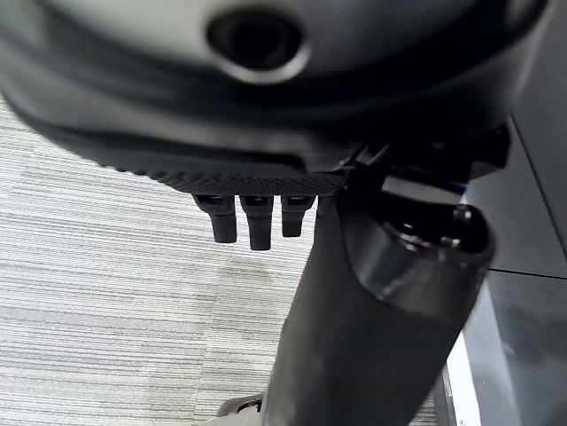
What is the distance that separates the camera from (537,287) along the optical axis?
56.3cm

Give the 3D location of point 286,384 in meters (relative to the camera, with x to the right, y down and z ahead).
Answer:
(-0.004, 0.061, 0.101)

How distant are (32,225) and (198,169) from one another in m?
0.730

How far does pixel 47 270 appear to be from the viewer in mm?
542

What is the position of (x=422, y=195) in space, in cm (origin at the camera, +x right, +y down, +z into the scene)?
(3.2, -0.7, 6.9)

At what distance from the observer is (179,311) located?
22.25 inches

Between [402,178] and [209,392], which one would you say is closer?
[402,178]

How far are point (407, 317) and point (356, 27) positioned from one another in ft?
0.213

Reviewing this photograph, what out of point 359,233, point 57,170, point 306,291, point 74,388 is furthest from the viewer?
point 57,170

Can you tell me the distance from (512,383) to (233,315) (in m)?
0.545

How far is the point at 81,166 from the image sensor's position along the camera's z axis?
0.628 meters

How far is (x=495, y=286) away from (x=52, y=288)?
0.889 metres

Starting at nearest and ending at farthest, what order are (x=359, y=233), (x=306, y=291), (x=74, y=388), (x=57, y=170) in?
(x=359, y=233) < (x=306, y=291) < (x=74, y=388) < (x=57, y=170)

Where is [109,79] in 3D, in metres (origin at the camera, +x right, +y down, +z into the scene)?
(-0.033, -0.026, 0.048)

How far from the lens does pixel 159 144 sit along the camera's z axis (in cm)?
5.8

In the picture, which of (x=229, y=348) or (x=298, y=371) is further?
(x=229, y=348)

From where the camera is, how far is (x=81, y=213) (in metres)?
0.594

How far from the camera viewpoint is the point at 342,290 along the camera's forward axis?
0.077 metres

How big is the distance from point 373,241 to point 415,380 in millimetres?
44

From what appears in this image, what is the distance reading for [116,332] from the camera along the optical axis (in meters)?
0.530

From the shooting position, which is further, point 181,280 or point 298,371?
point 181,280

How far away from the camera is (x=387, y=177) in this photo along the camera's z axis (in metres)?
0.067

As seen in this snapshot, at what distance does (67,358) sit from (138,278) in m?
0.181
